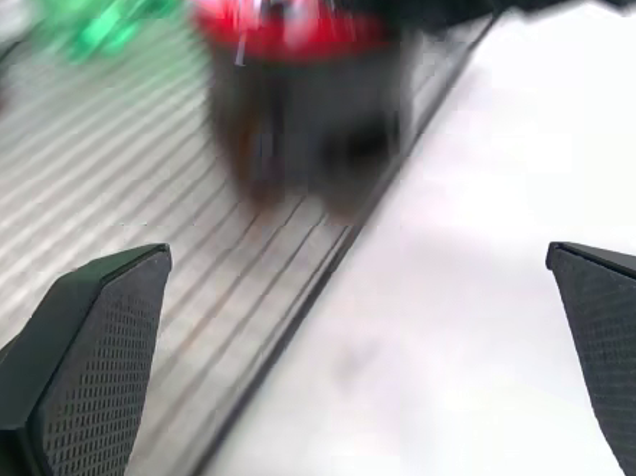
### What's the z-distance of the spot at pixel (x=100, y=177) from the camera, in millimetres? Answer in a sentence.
The camera is separated from the spot at pixel (x=100, y=177) by 275mm.

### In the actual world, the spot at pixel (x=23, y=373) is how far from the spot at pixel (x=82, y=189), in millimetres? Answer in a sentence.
From the spot at pixel (x=23, y=373) to the spot at pixel (x=82, y=189) it is 224mm.

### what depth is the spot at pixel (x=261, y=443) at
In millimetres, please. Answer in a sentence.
The spot at pixel (x=261, y=443) is at a depth of 186mm.

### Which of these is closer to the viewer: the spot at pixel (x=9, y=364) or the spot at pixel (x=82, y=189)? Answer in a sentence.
Between the spot at pixel (x=9, y=364) and the spot at pixel (x=82, y=189), the one that comes first in depth is the spot at pixel (x=9, y=364).

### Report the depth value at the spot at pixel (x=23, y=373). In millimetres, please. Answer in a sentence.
From the viewpoint of this photo, the spot at pixel (x=23, y=373) is 63mm away.

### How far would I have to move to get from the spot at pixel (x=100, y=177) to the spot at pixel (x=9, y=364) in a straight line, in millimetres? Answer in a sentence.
The spot at pixel (x=9, y=364) lies at a distance from the spot at pixel (x=100, y=177) of about 227mm.

